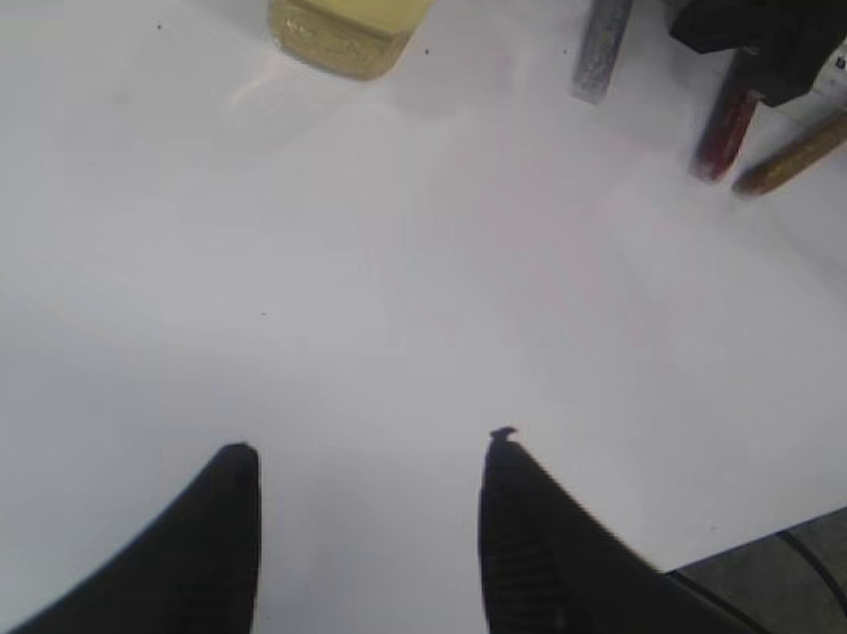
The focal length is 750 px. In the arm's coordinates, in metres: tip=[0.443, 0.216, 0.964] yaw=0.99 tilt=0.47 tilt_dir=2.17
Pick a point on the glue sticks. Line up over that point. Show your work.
Glue sticks: at (723, 119)
Spot straight below the gripper: (276, 403)
Error right in the image ≈ 0.207 m
Error up in the image ≈ 0.131 m
Image right, in the arm's axes = (cos(yaw), sin(yaw)) = (cos(0.99), sin(0.99)) = (0.549, 0.836)
Image up, in the arm's axes = (-sin(yaw), cos(yaw)) = (-0.836, 0.549)
Move = error right × image right + error up × image up = 0.207 × (0.549, 0.836) + 0.131 × (-0.836, 0.549) = (0.004, 0.245) m
Target = tip + move = (0.443, 0.216) + (0.004, 0.245) = (0.447, 0.461) m
Length of the move = √(0.004² + 0.245²) = 0.245 m
Lined up already (within 0.02 m)? 0.245 ≥ 0.02, so no
